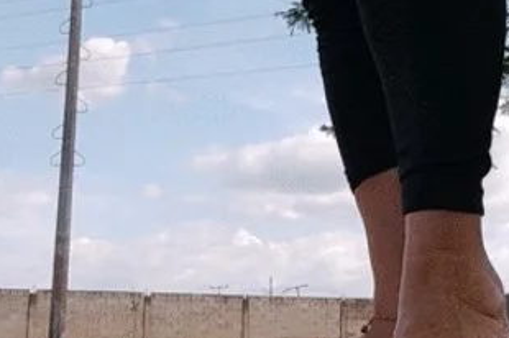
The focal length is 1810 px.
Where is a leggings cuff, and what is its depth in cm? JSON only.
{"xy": [445, 191], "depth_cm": 177.0}
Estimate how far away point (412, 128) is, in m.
1.785
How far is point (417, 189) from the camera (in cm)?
177.9
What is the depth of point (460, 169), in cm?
177.1
